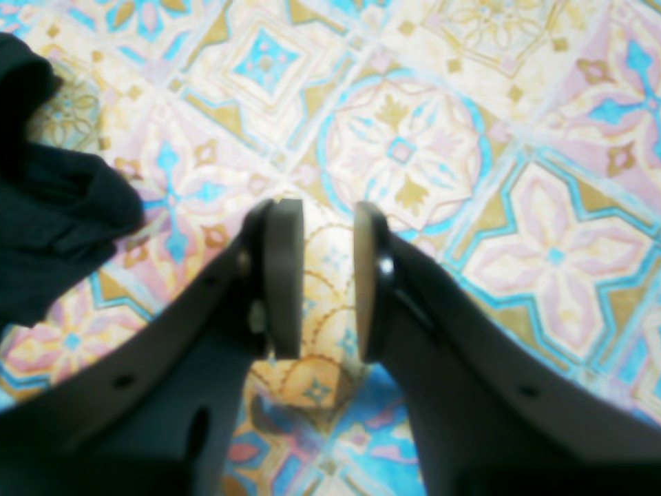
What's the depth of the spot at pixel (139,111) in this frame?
193 millimeters.
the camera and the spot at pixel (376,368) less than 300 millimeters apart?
Yes.
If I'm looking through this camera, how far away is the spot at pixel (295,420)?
171 millimeters.
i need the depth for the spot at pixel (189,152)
189 millimeters.
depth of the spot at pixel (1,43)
173 millimeters.
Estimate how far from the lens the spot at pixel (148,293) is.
181 millimeters.
